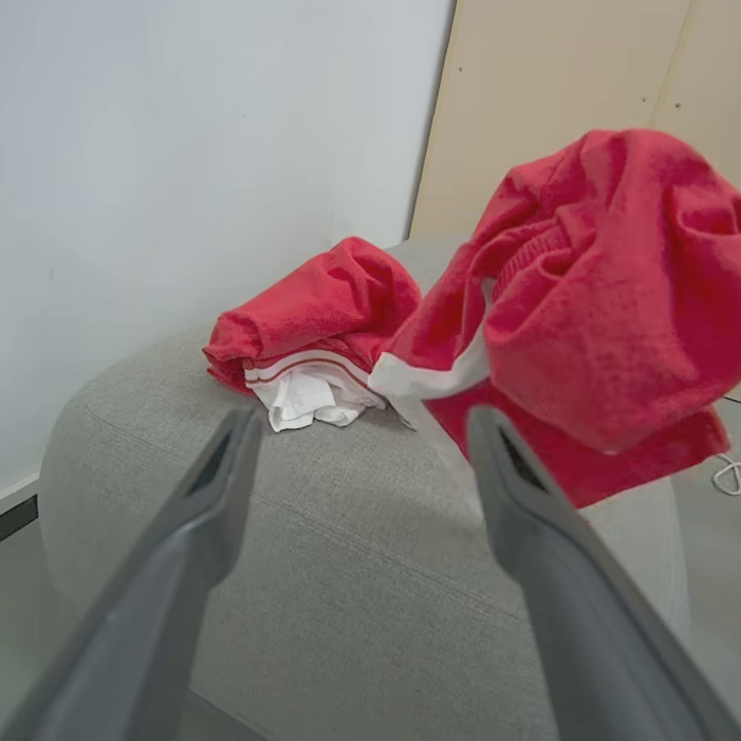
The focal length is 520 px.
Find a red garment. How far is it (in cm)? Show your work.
Location: (320, 321)
Edge pixels: (282, 279), (342, 375)
Size in pixels = √((342 − 282)² + (375 − 279)²) = 113 px
Physical size ≈ 9.5 cm
Depth = focal length × physical size ÷ size in pixels = 520 × 9.5 ÷ 113 = 43.7 cm
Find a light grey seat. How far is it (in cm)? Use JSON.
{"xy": [367, 642], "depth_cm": 33.5}
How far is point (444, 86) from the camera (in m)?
1.35
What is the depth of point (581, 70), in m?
1.19
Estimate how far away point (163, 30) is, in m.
0.64
